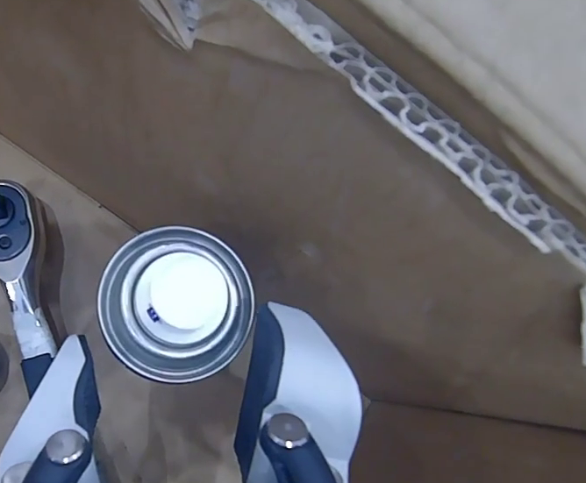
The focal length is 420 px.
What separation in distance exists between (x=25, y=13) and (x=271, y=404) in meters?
0.11

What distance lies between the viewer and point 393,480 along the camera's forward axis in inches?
7.17

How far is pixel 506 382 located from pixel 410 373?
1.65 inches

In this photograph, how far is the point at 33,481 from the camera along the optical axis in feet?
0.21

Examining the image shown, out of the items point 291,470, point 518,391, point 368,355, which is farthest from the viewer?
point 368,355

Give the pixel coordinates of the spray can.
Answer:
(178, 306)

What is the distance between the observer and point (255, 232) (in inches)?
5.45

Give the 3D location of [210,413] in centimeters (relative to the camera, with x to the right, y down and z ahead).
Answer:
(-4.0, 8.6, 20.0)

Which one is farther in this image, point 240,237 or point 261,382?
point 240,237

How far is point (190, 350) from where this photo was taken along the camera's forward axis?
111mm

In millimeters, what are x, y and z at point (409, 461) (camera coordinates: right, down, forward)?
(50, 95, 183)

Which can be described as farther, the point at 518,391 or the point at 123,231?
the point at 123,231

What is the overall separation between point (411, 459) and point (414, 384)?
0.04m

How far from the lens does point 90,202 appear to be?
0.20m

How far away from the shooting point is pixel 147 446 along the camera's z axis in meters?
0.19

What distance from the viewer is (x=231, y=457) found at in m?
0.20

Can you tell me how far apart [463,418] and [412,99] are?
0.15 meters

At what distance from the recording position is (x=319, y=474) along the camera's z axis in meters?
0.07
